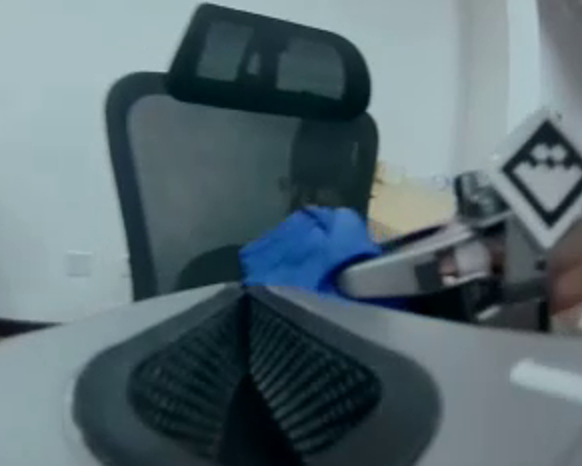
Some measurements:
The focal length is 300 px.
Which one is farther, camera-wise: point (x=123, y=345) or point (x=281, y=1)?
point (x=281, y=1)
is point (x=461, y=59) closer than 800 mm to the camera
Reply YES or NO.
NO
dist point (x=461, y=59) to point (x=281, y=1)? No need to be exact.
1109 mm
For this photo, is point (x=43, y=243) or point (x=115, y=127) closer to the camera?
point (x=115, y=127)
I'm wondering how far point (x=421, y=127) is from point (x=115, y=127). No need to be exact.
1405 mm
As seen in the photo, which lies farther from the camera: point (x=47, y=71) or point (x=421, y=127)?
point (x=421, y=127)
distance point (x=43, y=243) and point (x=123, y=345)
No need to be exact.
1074 mm
